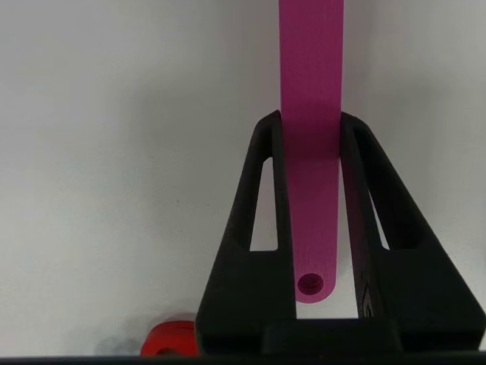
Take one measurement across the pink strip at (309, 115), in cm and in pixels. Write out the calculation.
Real size ≈ 1.7 cm
Edges: (280, 115), (341, 115)
Size in the image = 341 - 280 = 61 px
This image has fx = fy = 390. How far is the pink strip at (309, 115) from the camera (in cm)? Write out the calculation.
Depth = focal length · real size / size in the image = 390 · 1.7 / 61 = 10.9 cm
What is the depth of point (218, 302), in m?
0.07
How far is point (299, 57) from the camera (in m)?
0.11
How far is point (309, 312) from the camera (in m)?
0.15
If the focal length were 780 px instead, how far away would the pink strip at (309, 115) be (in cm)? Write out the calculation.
Depth = focal length · real size / size in the image = 780 · 1.7 / 61 = 21.7 cm
